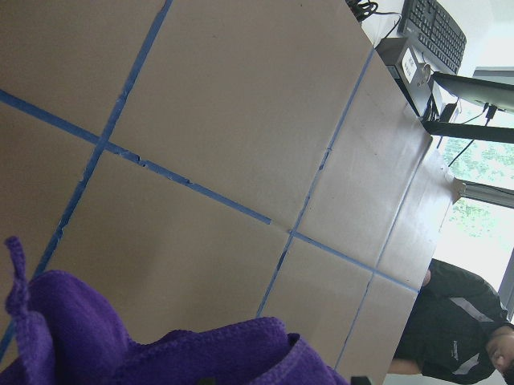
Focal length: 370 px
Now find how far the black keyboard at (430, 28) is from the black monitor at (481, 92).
approx. 311mm
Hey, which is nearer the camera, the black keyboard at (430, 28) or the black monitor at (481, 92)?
the black monitor
